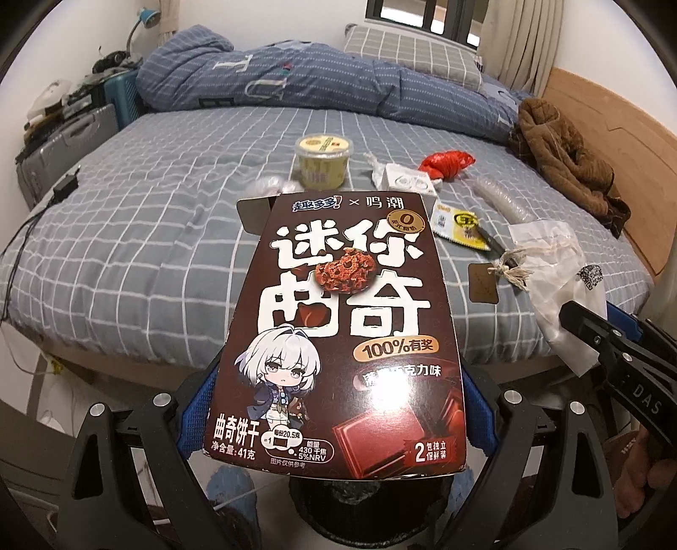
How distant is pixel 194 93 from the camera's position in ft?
2.306

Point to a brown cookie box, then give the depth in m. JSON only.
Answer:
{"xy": [347, 330], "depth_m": 0.096}

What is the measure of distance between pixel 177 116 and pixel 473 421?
3.634ft

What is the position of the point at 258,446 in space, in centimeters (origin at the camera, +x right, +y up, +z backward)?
(-2.5, -5.5, -6.9)

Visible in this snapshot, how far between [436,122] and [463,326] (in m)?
0.881

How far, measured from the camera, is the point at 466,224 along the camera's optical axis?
352 mm

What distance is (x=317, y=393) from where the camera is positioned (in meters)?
0.082

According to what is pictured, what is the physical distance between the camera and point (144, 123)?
66.1 centimetres

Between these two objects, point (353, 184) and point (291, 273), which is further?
point (353, 184)

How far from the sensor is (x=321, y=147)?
34.0cm

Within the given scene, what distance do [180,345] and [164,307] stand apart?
42 millimetres

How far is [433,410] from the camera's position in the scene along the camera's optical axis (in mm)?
75

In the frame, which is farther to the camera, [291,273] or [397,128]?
[397,128]

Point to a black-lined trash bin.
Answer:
(339, 508)

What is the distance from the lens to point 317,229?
132 millimetres

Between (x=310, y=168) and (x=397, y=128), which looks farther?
(x=397, y=128)

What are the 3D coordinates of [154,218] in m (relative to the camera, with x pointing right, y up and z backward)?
(-0.249, 0.081, -0.287)

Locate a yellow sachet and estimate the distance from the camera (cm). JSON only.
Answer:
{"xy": [459, 226], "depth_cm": 34.4}

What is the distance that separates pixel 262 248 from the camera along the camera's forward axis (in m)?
0.127

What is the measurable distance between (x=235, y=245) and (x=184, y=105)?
949 millimetres
